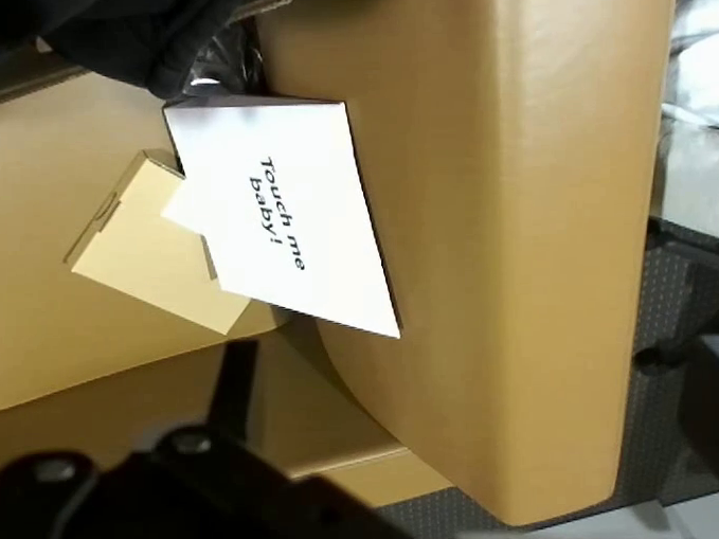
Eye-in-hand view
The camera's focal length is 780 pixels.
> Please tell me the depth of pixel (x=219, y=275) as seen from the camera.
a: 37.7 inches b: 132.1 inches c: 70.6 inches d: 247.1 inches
a
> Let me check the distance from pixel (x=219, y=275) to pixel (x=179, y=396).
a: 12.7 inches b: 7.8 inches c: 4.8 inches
b
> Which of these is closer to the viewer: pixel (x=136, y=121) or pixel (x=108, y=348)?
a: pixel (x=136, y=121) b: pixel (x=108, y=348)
a
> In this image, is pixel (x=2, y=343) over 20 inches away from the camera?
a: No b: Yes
b
